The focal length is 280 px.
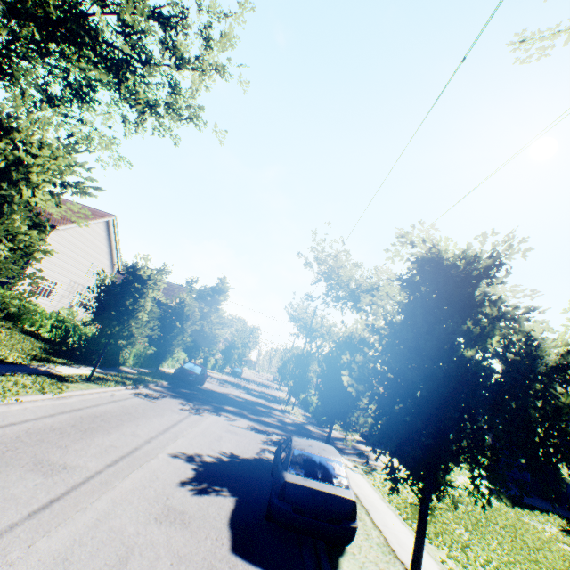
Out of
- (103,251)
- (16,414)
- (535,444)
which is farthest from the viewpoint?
(103,251)

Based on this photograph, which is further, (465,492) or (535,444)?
(465,492)

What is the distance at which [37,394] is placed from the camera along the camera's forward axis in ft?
30.0

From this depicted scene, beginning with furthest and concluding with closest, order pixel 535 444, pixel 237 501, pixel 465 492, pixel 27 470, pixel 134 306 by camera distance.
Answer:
pixel 465 492, pixel 134 306, pixel 237 501, pixel 27 470, pixel 535 444

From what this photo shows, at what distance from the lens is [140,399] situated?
1334 centimetres

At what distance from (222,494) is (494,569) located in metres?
7.96

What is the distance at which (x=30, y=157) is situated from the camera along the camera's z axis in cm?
682

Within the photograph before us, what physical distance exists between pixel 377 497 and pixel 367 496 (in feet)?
1.93

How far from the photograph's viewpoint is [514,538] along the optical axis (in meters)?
10.2

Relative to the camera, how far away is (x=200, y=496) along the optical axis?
657 centimetres

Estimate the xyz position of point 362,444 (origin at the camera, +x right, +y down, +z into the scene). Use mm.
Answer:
(5853, 12008, 21406)

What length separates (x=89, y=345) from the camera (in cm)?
1694

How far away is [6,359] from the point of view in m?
11.9

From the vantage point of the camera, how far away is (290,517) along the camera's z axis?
5859mm

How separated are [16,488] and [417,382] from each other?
7.18 metres

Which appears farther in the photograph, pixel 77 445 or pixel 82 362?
pixel 82 362

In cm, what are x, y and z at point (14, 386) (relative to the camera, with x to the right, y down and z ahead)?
(-860, 324, 906)

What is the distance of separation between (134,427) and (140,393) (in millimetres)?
5680

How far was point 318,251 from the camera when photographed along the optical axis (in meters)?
30.8

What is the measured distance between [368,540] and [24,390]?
35.7 ft

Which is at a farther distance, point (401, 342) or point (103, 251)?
point (103, 251)

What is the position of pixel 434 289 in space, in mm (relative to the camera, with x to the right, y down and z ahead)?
(3000, 81, 5730)

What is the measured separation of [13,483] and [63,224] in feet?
84.3
